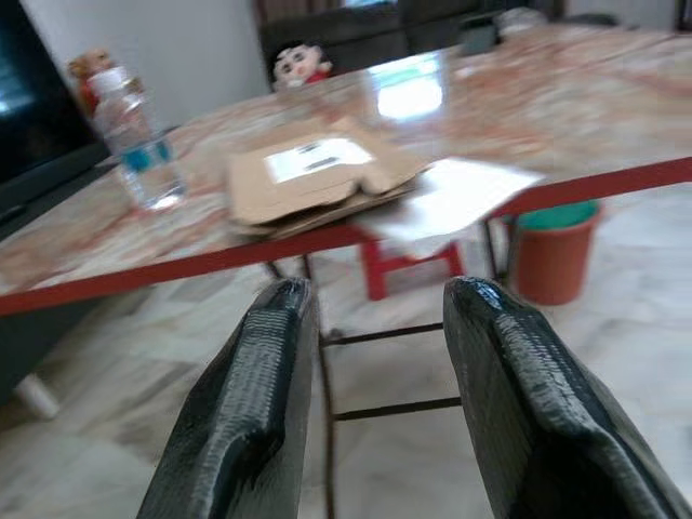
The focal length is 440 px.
Where along the depth axis is pixel (238,111), counting from the camera? 0.938 m
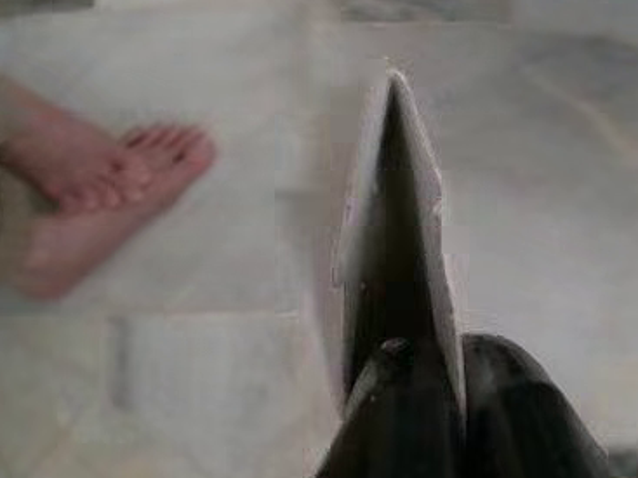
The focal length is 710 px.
Where along the depth axis is pixel (199,266), counting from the camera? 0.744 m
